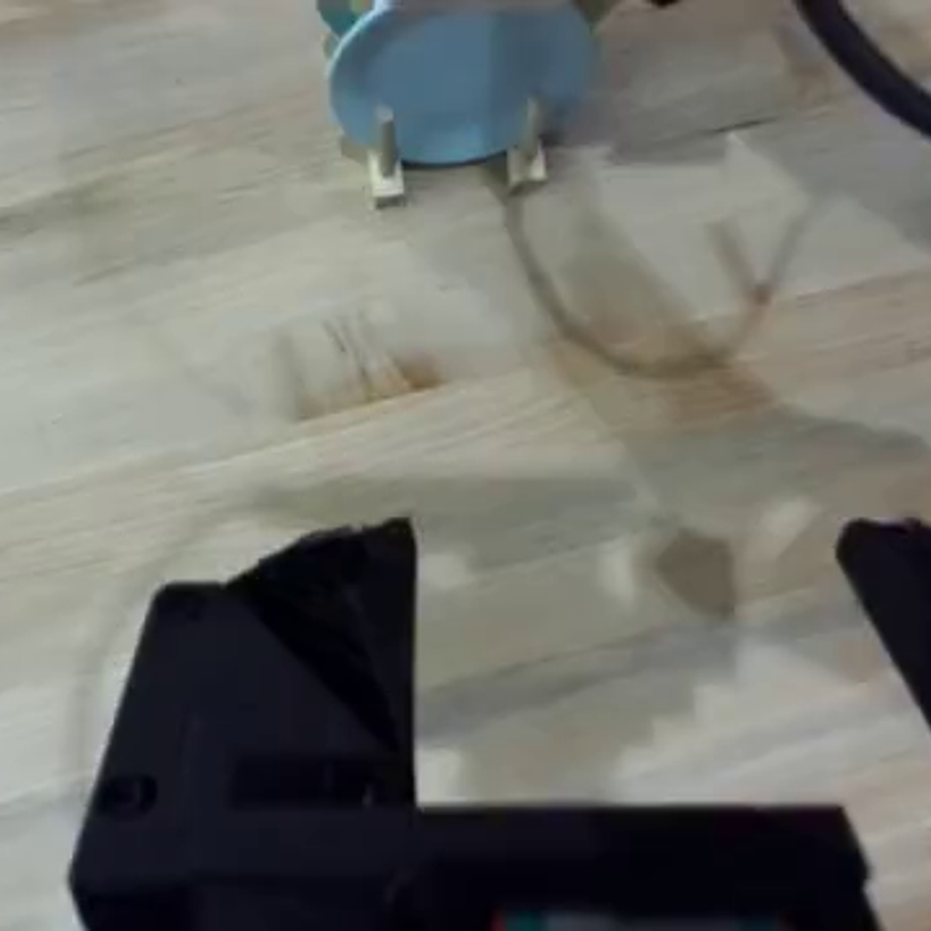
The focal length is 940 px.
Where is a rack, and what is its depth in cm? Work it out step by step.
Location: (456, 117)
Opposite edges: (332, 103), (577, 103)
Size in the image = 577 − 332 = 245 px
Actual size ≈ 10.6 cm
Distance from the camera = focal length × actual size / size in the image = 940 × 10.6 / 245 = 40.7 cm
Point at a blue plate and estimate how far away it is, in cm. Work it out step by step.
Location: (464, 60)
Opposite edges: (329, 85), (588, 81)
Size in the image = √((588 − 329)² + (85 − 81)²) = 259 px
Actual size ≈ 10.8 cm
Distance from the camera = focal length × actual size / size in the image = 940 × 10.8 / 259 = 39.2 cm
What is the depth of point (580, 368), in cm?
45.7
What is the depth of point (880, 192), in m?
0.467
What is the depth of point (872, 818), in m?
0.443
